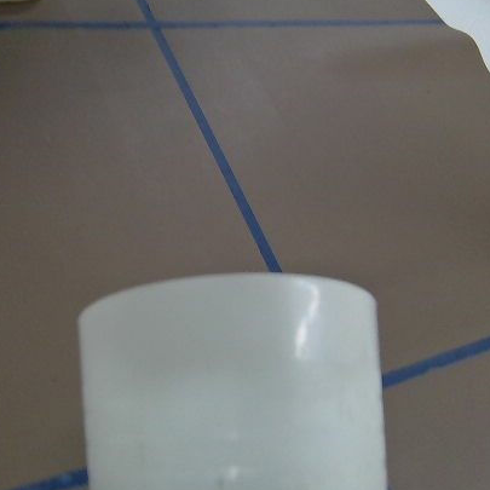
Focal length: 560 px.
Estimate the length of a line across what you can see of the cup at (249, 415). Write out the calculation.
Physical span ≈ 6.2 cm
Opposite edges: (83, 424), (383, 409)
Span in the image = √((383 − 83)² + (424 − 409)²) = 300 px
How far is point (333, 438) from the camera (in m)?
0.100
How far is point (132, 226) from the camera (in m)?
0.414
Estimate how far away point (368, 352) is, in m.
0.114
